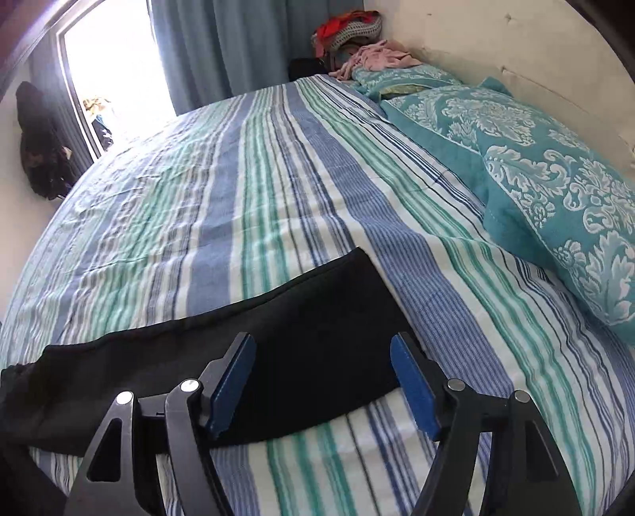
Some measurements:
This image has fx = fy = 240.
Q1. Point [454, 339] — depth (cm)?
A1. Maybe 17.3 centimeters.

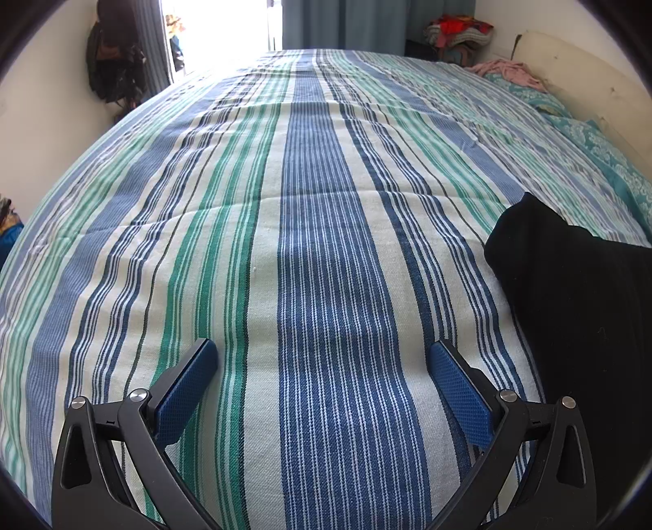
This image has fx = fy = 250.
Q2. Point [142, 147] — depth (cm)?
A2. Maybe 26.2 centimeters.

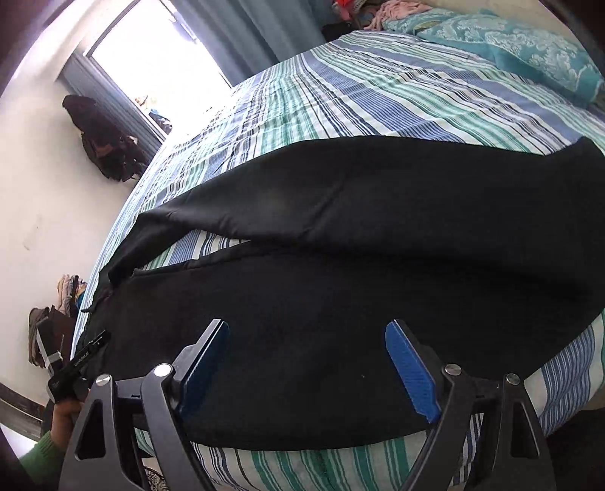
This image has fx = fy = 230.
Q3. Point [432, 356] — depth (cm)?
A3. Maybe 7.2 centimeters.

